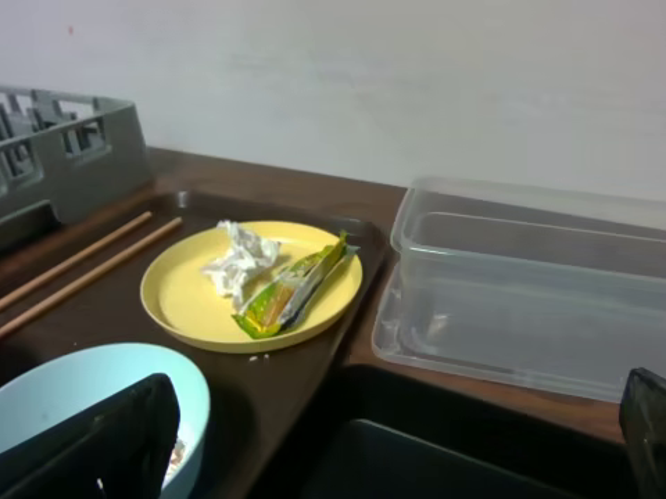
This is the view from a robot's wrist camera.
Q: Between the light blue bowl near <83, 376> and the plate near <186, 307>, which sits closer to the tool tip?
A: the light blue bowl
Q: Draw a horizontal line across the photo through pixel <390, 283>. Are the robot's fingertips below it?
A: yes
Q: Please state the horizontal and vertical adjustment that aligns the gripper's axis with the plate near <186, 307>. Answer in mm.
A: left 171mm / down 129mm
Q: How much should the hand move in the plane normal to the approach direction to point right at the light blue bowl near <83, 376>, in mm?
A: left 179mm / down 105mm
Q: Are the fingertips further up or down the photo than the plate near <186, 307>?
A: down
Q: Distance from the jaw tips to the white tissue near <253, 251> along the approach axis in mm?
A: approximately 290mm
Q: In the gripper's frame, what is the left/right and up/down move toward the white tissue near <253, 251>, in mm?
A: left 124mm / down 98mm
